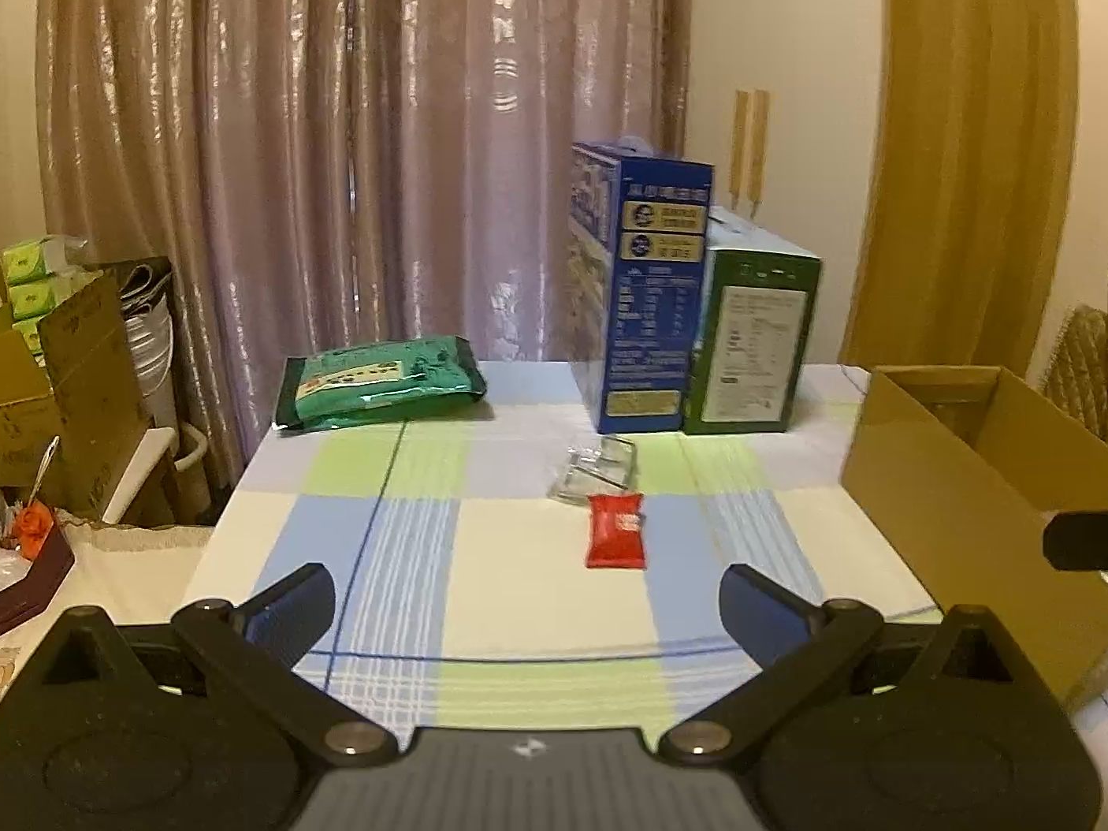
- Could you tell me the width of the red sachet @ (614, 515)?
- 40 mm
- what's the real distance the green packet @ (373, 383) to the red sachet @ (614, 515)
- 288 mm
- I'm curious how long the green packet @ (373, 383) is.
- 220 mm
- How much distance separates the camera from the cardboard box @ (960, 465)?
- 362 mm
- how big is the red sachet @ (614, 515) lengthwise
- 58 mm
